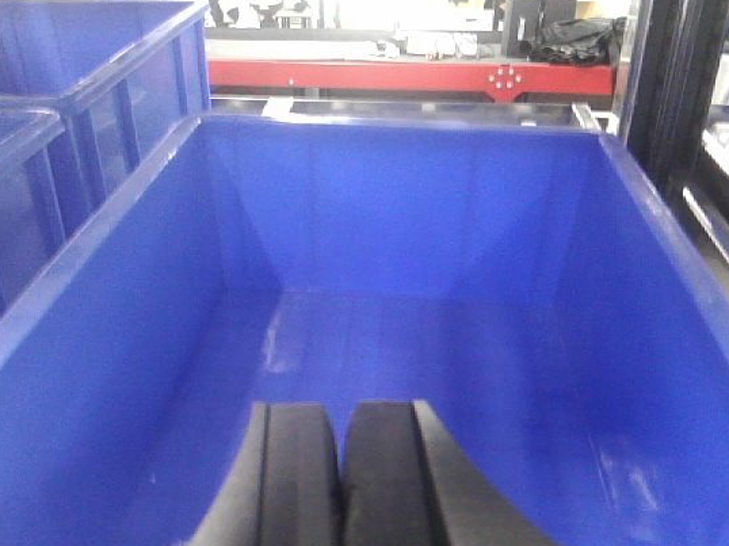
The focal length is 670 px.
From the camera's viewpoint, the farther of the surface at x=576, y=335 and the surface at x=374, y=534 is the surface at x=576, y=335.
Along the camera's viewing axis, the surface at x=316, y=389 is 516 millimetres out.
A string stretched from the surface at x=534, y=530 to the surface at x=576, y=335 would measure 487 millimetres.
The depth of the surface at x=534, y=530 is 81 millimetres.
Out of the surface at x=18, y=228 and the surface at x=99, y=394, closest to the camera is the surface at x=99, y=394.
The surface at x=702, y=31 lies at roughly 801 millimetres from the camera.
